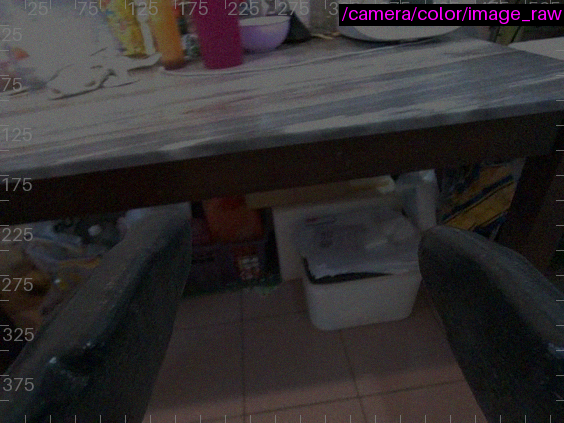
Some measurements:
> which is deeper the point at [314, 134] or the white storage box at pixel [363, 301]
the white storage box at pixel [363, 301]
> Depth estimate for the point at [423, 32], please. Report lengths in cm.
about 72.5cm
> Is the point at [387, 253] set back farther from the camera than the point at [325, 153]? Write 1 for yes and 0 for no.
1
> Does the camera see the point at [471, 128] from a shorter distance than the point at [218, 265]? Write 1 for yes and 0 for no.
1
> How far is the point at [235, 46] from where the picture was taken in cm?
about 70.7cm
